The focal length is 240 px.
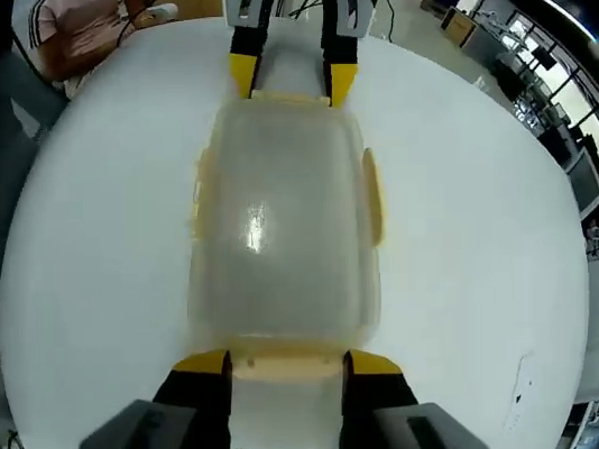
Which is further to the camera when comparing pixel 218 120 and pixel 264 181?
pixel 218 120

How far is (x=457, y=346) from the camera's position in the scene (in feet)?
0.454

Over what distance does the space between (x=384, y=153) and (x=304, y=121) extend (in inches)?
2.84

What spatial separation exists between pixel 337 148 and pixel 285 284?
9.9 centimetres

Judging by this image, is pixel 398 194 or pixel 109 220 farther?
pixel 398 194

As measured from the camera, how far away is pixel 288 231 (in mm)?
135

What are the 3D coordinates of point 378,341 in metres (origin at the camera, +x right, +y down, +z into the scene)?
(0.052, 0.074, 0.132)

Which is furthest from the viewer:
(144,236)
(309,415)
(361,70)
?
(361,70)

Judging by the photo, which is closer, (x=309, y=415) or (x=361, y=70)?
(x=309, y=415)

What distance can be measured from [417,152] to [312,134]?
10.6cm

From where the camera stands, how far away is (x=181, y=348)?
11.3 centimetres

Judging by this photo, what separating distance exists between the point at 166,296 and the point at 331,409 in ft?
0.407

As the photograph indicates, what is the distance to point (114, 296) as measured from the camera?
0.114 metres

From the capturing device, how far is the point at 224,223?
0.131m

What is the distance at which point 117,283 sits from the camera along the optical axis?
11.7 centimetres

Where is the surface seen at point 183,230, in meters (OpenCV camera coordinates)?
(-0.073, 0.003, 0.137)

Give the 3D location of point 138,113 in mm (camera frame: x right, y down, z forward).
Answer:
(-146, -106, 164)

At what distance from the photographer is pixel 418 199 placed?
17.5cm

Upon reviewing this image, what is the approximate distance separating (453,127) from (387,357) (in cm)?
26.3

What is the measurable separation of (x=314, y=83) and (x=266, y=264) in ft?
0.599

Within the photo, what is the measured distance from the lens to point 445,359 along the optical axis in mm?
134

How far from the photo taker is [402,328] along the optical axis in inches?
5.42

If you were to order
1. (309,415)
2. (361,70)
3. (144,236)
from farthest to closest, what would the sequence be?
(361,70)
(144,236)
(309,415)
